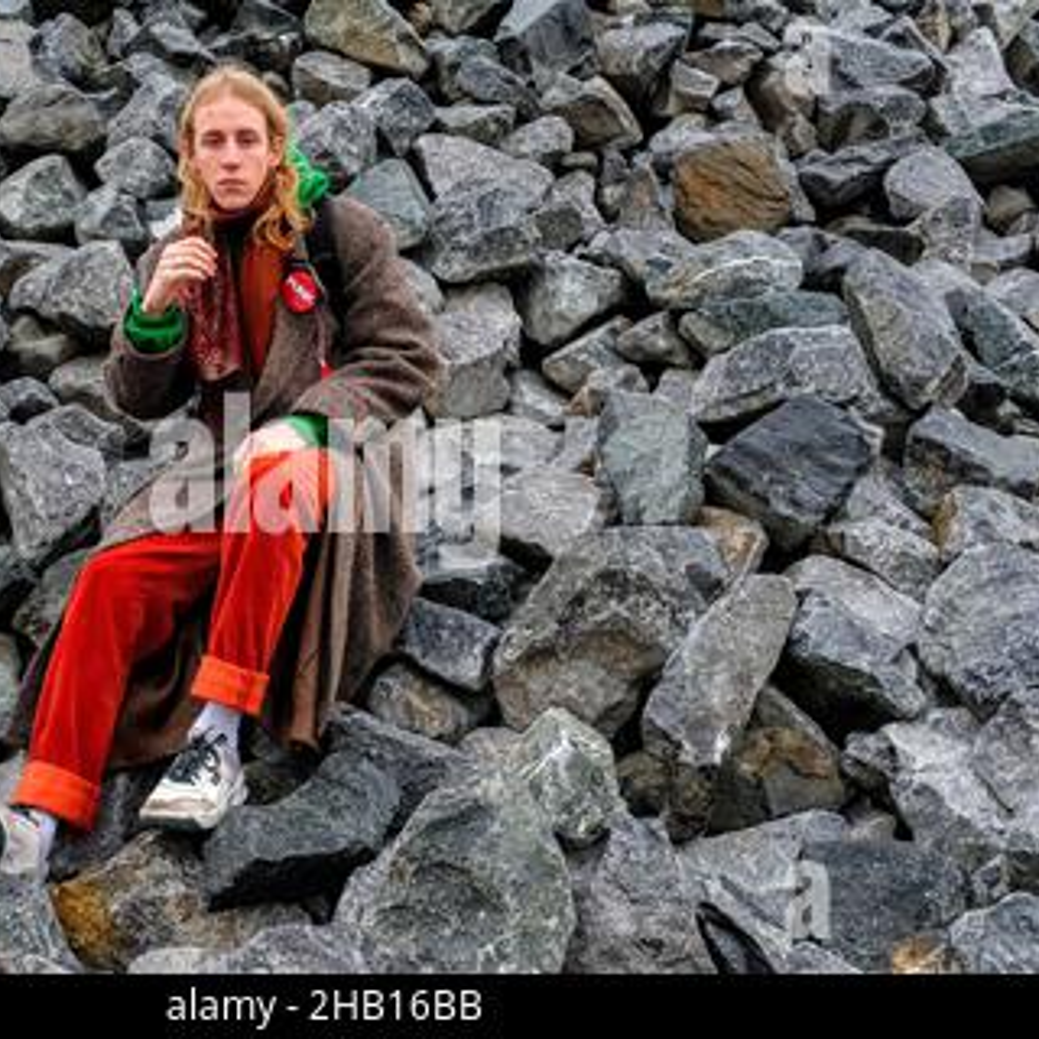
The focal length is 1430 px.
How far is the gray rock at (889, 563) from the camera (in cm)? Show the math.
Opposite edges: (829, 525), (931, 583)
Real size: about 41.2 cm
Size in the image = sqrt((931 - 829)^2 + (583 - 525)^2) = 117 px
Depth = focal length * real size / size in the image = 1430 * 41.2 / 117 = 503.6 cm
